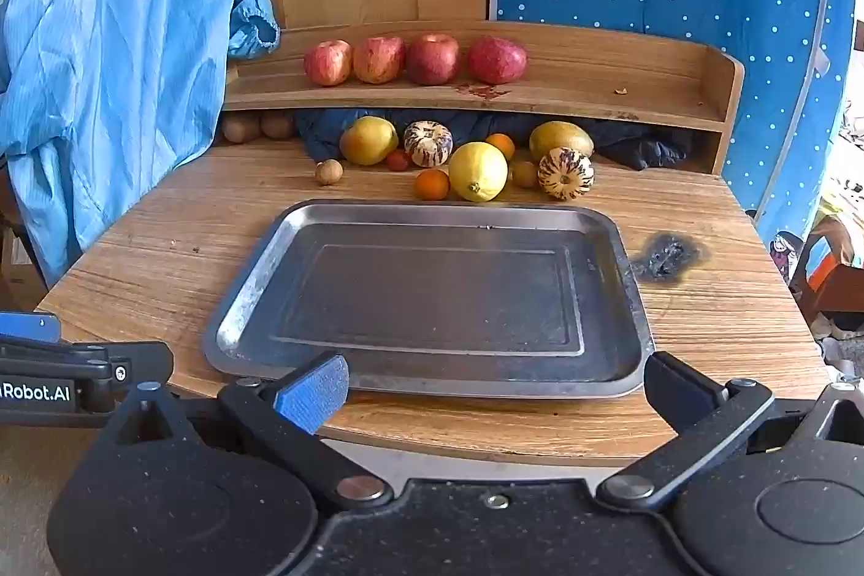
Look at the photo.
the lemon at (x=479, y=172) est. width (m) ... 0.06
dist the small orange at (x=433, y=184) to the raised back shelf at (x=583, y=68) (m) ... 0.27
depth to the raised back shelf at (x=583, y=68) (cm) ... 55
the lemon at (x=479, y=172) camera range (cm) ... 41
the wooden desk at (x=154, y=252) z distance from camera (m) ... 0.36
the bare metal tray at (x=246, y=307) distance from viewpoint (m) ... 0.31
